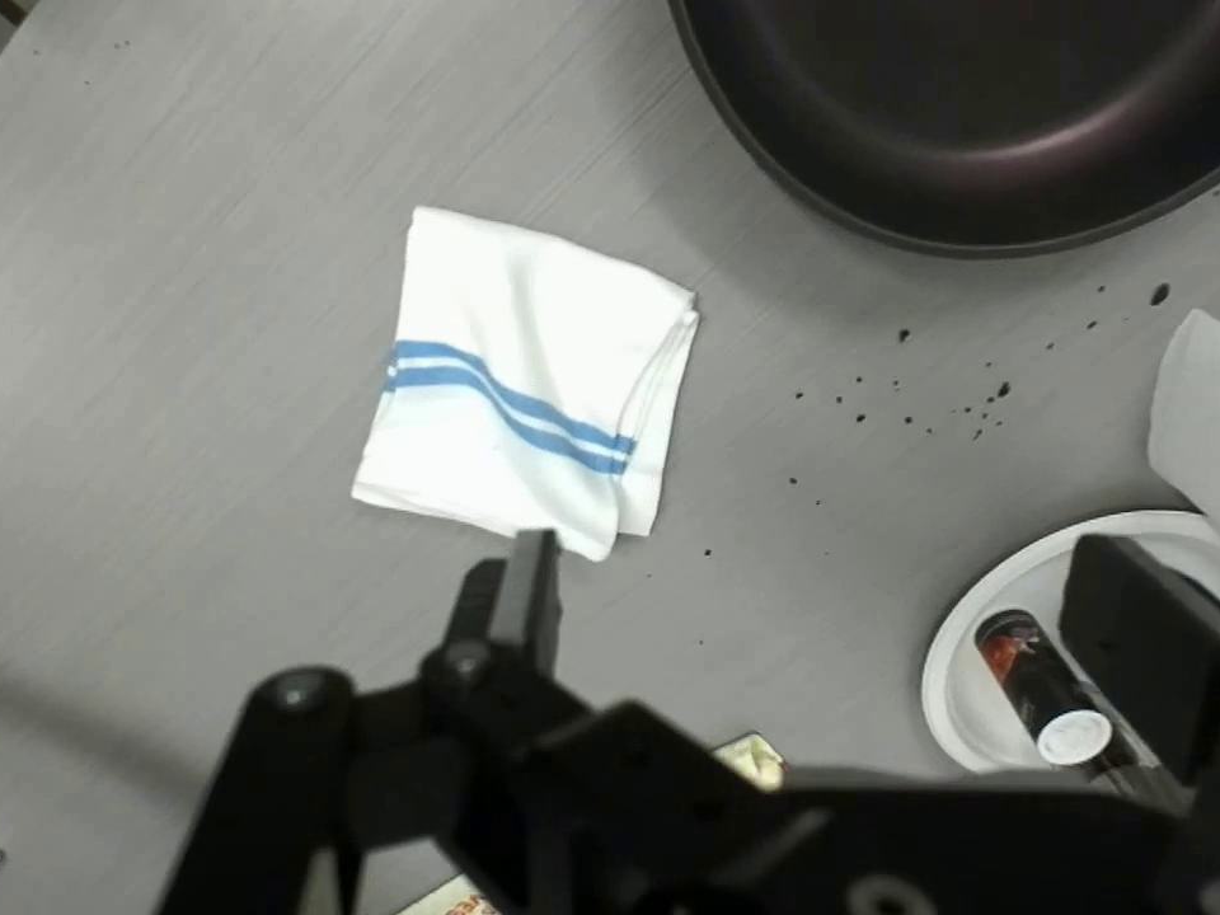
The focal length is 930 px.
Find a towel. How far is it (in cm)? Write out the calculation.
Position in the image: (512, 406)
Opposite edges: (496, 534), (561, 240)
Apparent size = sqrt((561 - 496)^2 + (534 - 240)^2) = 301 px
Actual size ≈ 15.9 cm
Distance = focal length * actual size / apparent size = 930 * 15.9 / 301 = 49.1 cm
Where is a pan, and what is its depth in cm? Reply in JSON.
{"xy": [1003, 140], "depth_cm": 43.3}
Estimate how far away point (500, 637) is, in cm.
12.1
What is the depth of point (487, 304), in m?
0.451
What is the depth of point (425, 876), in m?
0.689
